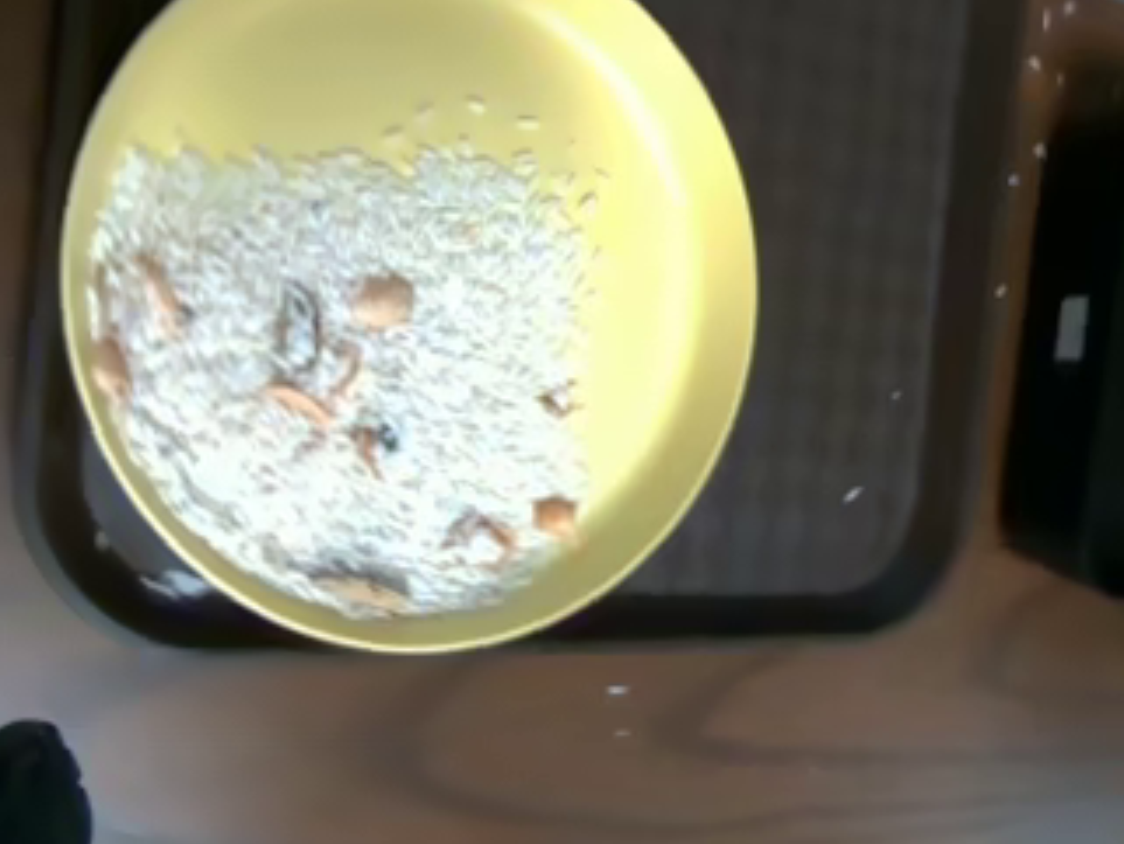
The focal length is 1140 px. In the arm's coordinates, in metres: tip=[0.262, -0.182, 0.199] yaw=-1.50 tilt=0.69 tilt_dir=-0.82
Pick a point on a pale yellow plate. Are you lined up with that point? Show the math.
Pale yellow plate: pixel (404, 26)
Going straight down, the gripper lands at: (144, 506)
Error right in the picture ≈ 0.065 m
Error up in the picture ≈ 0.118 m
Picture right, in the arm's axes = (cos(yaw), sin(yaw)) = (cos(-1.50), sin(-1.50)) = (0.071, -0.997)
Picture up, in the arm's axes = (-sin(yaw), cos(yaw)) = (0.997, 0.071)
Move = error right * picture right + error up * picture up = 0.065 * (0.071, -0.997) + 0.118 * (0.997, 0.071) = (0.122, -0.056) m
New position = tip + move = (0.262, -0.182) + (0.122, -0.056) = (0.384, -0.238) m
Length of the move = sqrt(0.122^2 + (-0.056)^2) = 0.134 m
Lined up (within 0.02 m)? 0.134 >= 0.02, so no
